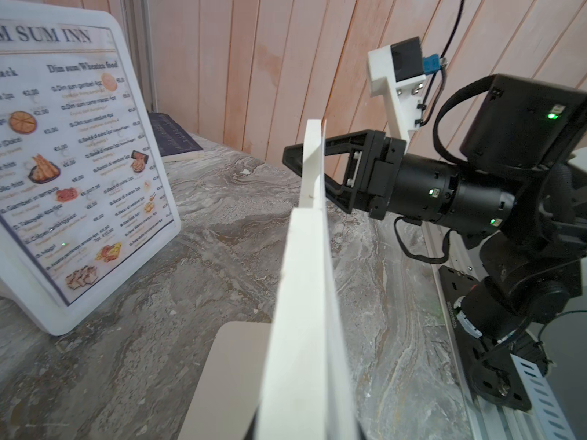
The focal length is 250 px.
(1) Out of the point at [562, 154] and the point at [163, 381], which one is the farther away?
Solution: the point at [163, 381]
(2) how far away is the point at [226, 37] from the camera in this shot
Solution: 21.4 inches
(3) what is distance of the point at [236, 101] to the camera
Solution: 23.7 inches
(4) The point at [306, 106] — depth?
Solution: 22.3 inches
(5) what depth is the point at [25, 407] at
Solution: 7.3 inches
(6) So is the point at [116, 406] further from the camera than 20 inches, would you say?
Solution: no
